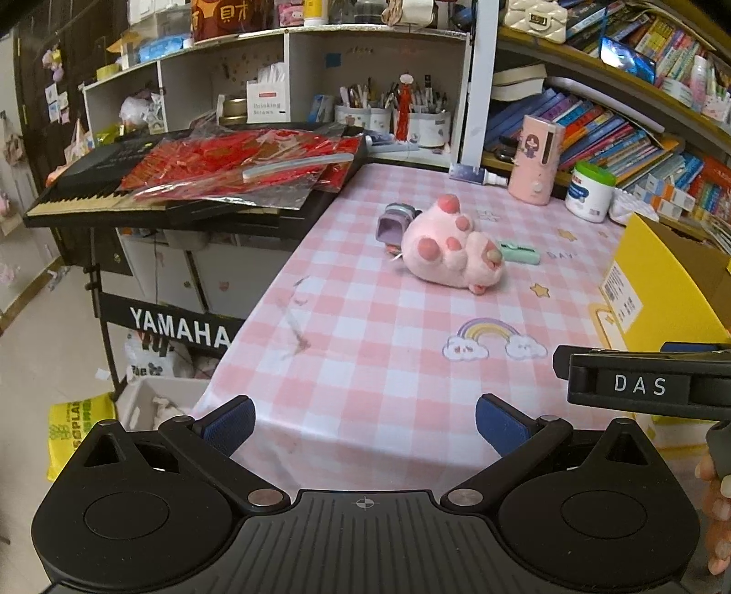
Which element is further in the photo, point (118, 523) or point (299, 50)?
point (299, 50)

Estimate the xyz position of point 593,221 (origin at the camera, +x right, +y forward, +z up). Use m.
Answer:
(0.452, 0.553, 0.187)

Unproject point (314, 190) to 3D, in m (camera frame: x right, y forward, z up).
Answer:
(-0.081, 0.501, 0.193)

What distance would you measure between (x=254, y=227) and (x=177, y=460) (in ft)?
1.516

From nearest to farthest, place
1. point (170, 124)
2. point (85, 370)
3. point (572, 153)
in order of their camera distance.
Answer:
point (572, 153) → point (170, 124) → point (85, 370)

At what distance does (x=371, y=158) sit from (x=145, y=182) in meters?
0.494

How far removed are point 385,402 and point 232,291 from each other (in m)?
1.032

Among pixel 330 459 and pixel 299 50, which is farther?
pixel 299 50

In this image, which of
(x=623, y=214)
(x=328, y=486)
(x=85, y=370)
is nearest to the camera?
(x=328, y=486)

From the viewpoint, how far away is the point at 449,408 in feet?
0.844

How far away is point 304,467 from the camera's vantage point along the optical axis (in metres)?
0.273

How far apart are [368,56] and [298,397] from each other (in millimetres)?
936

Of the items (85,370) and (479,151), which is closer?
(479,151)

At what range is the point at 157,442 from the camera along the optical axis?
0.077 m

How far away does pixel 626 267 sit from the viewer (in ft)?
1.067

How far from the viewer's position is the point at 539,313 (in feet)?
1.134

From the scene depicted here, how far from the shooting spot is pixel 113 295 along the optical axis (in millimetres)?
902

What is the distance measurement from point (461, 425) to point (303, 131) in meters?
0.619

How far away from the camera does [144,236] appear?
104.3 centimetres

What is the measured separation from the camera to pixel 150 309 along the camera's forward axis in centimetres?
88.3

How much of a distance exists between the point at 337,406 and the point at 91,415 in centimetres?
118.8

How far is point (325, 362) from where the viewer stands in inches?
11.28

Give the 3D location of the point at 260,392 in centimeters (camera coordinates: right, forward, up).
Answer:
(-8.6, 26.0, -6.2)
